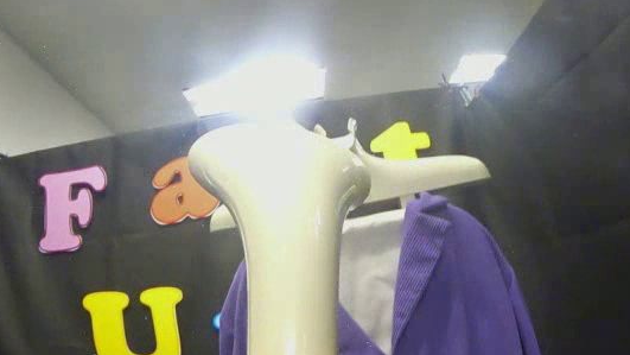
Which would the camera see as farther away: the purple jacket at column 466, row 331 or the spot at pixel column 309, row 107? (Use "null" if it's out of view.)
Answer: spot at pixel column 309, row 107
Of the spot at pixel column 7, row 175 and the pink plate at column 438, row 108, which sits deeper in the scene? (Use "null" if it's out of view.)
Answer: null
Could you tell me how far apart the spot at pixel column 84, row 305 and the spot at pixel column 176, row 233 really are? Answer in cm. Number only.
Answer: 40.4
